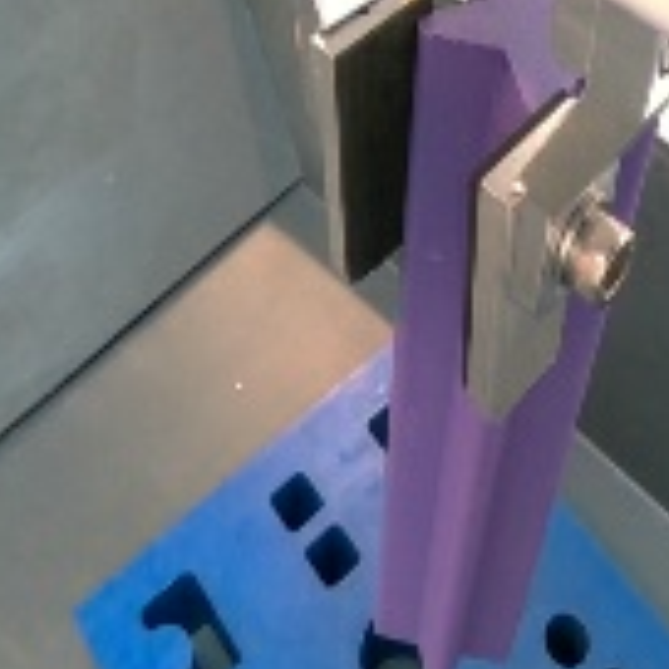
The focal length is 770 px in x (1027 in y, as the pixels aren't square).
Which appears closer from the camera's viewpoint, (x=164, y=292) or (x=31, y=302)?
(x=31, y=302)

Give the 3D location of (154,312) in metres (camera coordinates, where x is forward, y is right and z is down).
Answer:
(0.555, -0.125, -0.010)

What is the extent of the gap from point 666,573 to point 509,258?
38.1 centimetres

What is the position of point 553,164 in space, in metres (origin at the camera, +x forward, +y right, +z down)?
(0.106, 0.030, -0.018)

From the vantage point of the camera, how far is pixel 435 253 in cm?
15.7

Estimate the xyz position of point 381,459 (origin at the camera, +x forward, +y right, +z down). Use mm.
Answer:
(426, 26, 53)

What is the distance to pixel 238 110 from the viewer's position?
23.49 inches

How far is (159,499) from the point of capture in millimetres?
479

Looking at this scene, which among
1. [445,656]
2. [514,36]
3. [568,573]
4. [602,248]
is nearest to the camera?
[602,248]

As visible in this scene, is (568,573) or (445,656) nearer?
(445,656)

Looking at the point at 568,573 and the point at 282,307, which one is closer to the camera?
the point at 568,573

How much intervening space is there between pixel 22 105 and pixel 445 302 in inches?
17.42

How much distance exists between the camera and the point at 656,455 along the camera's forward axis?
0.447m

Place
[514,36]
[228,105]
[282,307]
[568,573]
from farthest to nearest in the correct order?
[228,105], [282,307], [568,573], [514,36]

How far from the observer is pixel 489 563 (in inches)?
7.54

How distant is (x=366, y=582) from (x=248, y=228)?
26.7 cm

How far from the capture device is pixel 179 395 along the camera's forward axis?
0.518 meters

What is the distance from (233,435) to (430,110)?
37.5 cm

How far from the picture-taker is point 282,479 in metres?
0.424

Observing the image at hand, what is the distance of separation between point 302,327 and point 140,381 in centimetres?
11.2

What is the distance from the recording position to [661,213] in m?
0.407

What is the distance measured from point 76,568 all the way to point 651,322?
1.157ft

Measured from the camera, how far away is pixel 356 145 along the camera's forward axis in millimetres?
141
